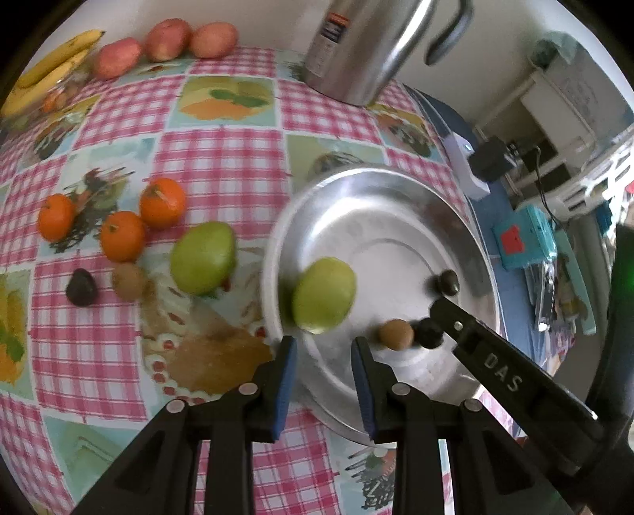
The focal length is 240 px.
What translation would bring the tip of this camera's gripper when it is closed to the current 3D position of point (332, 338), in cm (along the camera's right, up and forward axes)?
(0.8, -0.8, 4.4)

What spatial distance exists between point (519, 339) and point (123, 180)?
52.2 centimetres

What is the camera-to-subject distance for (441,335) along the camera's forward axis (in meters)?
0.183

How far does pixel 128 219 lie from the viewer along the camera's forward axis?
0.119m

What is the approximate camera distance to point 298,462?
138 mm

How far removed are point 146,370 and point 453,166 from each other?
1.447 ft

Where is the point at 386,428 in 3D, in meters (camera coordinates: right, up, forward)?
(0.020, -0.045, 0.061)

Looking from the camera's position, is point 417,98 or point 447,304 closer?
point 447,304

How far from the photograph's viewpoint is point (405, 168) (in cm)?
26.0

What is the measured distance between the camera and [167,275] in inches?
5.75

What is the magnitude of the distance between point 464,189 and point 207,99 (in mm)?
359

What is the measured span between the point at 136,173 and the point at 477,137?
0.687 m

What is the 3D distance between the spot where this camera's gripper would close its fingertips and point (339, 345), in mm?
49

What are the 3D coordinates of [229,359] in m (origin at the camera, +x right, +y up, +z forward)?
(-0.061, -0.054, 0.147)

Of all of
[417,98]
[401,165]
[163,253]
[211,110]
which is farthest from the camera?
[417,98]

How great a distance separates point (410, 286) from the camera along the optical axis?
21.4 cm

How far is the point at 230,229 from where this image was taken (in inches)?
5.75

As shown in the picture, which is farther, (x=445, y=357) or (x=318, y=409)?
(x=445, y=357)

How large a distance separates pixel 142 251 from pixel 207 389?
108mm

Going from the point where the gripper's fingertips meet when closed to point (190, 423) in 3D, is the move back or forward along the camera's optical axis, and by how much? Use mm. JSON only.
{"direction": "back", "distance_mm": 73}

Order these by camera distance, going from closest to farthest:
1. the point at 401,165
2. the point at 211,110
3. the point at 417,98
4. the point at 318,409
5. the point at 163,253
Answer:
1. the point at 318,409
2. the point at 163,253
3. the point at 211,110
4. the point at 401,165
5. the point at 417,98

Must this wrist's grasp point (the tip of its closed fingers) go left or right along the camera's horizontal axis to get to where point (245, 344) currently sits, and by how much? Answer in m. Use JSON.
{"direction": "left", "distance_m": 0.051}

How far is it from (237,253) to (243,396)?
118 mm

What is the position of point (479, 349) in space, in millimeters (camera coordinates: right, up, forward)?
(66, -29, 82)

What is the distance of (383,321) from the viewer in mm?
194

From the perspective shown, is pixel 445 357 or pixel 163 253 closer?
pixel 163 253

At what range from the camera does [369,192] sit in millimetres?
207
